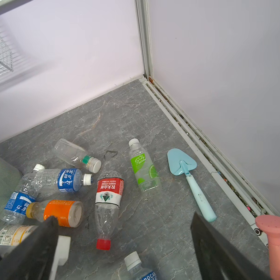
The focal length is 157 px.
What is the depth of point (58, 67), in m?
0.609
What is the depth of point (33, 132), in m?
0.677
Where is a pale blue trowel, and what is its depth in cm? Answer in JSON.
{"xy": [189, 181], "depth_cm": 39.7}
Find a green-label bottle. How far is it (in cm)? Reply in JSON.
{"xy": [142, 169], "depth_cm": 40.9}
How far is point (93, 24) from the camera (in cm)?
55.2
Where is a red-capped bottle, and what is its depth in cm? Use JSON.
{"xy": [107, 201], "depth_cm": 38.1}
